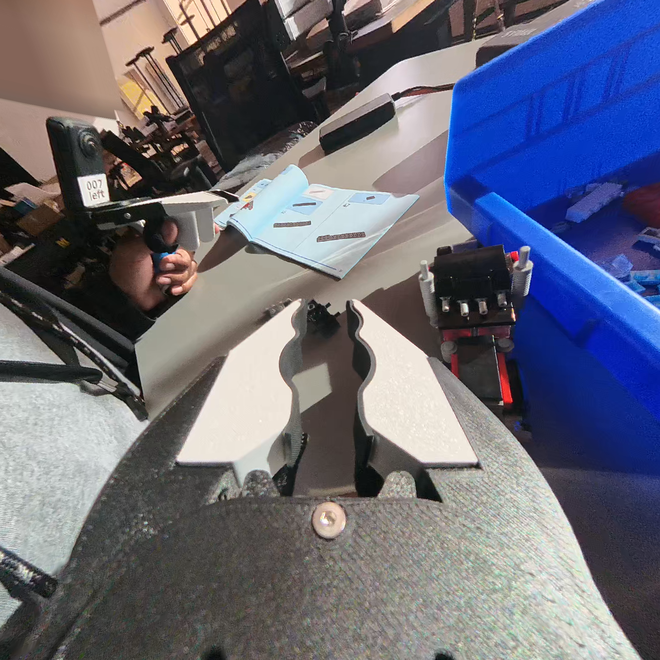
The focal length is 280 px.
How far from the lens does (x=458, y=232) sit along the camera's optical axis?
0.24 m

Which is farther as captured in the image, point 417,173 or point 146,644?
point 417,173

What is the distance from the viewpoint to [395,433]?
7.1 cm

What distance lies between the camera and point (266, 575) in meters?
0.04

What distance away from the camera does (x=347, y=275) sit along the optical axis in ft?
0.87

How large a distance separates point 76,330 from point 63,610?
33.7 cm

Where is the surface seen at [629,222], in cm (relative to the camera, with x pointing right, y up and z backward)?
(19.0, 6.8, -17.6)

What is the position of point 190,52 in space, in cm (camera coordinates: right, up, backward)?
(-56.2, 111.8, -111.3)

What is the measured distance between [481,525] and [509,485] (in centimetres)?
1.2

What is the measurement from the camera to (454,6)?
10.069 feet

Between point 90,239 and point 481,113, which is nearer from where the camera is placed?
point 481,113

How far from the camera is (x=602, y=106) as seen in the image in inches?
6.92

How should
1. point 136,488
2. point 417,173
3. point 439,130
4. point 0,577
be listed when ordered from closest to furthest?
1. point 136,488
2. point 0,577
3. point 417,173
4. point 439,130

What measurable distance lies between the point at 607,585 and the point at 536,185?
23.0 centimetres

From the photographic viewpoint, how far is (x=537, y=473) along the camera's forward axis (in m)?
0.06

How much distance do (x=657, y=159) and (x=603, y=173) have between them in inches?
1.17

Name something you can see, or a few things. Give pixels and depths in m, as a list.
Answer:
- blue bin (557,200): 0.210 m

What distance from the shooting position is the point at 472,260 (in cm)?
14.0
